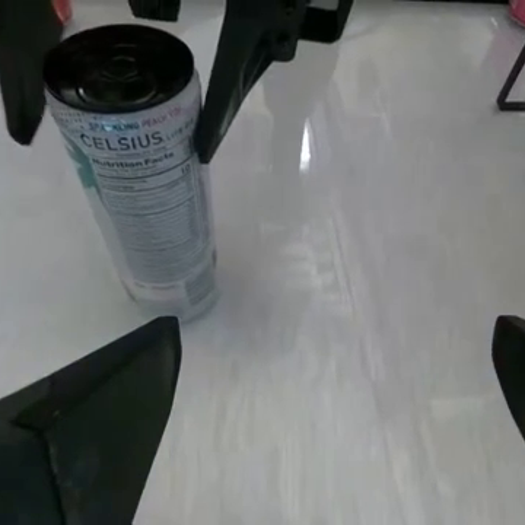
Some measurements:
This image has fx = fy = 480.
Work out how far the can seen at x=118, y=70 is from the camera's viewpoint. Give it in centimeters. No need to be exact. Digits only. 17
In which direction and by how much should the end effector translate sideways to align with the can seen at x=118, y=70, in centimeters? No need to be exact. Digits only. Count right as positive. -8
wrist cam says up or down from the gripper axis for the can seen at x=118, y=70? up
